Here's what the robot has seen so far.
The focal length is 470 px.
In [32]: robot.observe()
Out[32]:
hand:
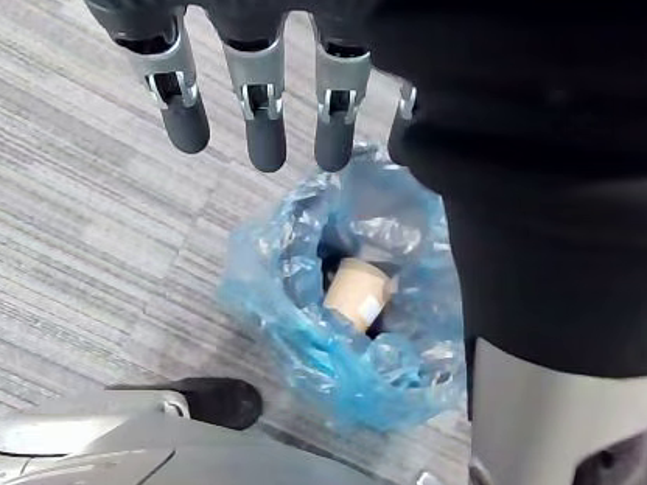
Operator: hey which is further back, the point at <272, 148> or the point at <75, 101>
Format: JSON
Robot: {"answer": "point at <75, 101>"}
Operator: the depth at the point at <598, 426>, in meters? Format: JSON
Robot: {"answer_m": 0.072}
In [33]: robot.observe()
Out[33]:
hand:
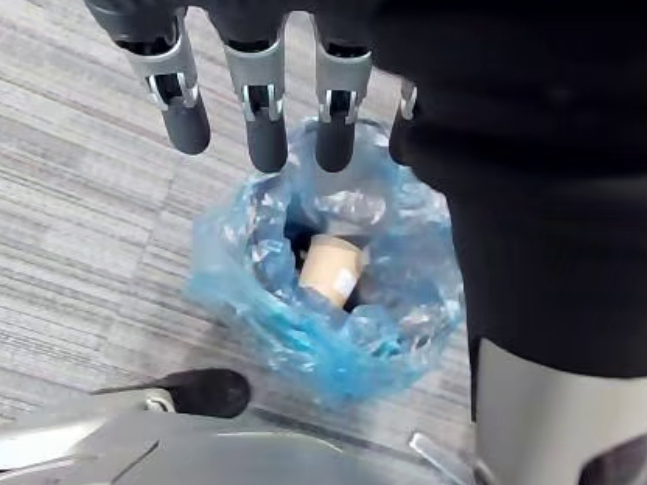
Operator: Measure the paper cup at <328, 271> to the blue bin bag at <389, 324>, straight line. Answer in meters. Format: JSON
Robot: {"answer_m": 0.219}
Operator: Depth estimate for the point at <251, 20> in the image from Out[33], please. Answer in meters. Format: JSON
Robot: {"answer_m": 0.086}
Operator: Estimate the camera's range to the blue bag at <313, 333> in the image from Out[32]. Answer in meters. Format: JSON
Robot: {"answer_m": 0.355}
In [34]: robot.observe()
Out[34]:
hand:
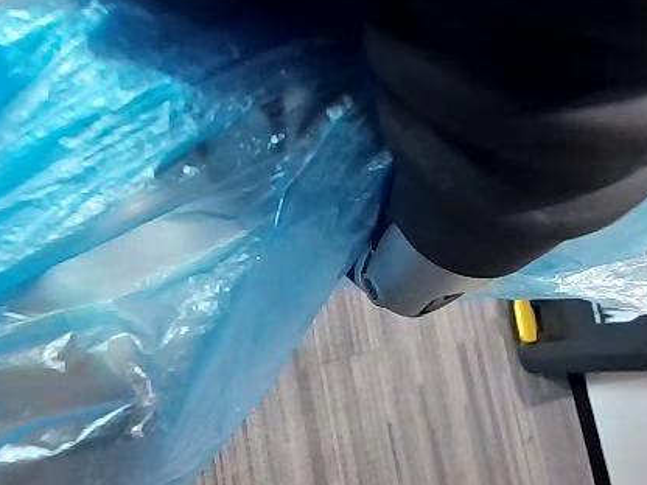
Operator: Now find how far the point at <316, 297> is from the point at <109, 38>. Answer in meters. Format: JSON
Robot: {"answer_m": 0.060}
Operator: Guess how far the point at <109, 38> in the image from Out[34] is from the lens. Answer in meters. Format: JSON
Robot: {"answer_m": 0.072}
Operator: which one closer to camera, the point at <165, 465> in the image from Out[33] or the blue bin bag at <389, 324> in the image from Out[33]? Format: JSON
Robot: {"answer": "point at <165, 465> in the image from Out[33]"}
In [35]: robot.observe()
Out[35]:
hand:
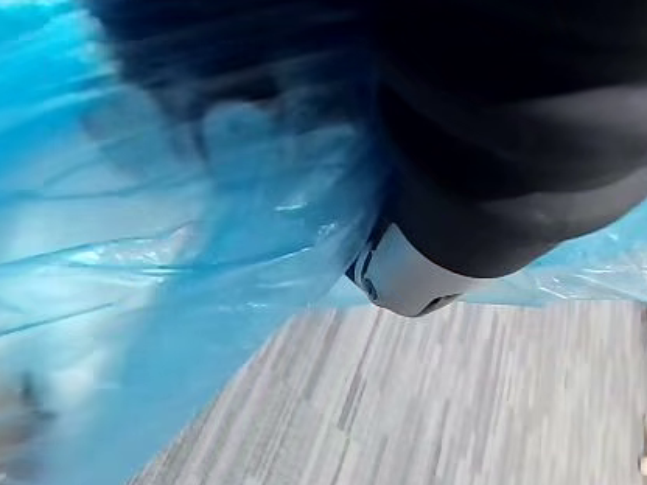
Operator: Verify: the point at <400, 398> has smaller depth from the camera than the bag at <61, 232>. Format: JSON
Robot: {"answer": false}
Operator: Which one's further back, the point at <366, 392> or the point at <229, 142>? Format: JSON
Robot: {"answer": "point at <366, 392>"}
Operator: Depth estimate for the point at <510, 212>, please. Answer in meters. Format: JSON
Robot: {"answer_m": 0.068}
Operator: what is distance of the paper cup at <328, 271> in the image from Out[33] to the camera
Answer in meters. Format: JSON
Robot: {"answer_m": 0.598}
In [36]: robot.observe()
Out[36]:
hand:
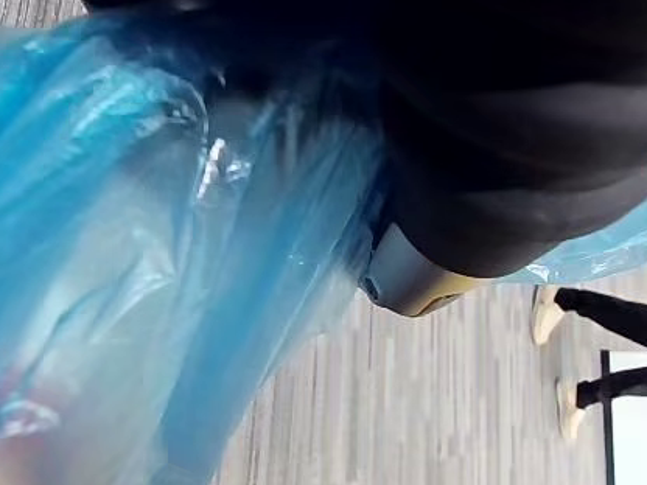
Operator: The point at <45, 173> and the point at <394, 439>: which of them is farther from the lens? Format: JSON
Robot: {"answer": "point at <394, 439>"}
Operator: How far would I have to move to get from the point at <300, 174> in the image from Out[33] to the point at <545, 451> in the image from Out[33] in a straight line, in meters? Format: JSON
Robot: {"answer_m": 0.351}
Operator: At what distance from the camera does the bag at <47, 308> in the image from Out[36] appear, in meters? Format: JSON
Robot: {"answer_m": 0.088}
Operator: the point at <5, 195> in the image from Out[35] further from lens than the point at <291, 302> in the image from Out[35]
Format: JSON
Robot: {"answer": false}
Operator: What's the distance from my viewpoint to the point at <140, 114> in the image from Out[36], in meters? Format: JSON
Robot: {"answer_m": 0.083}
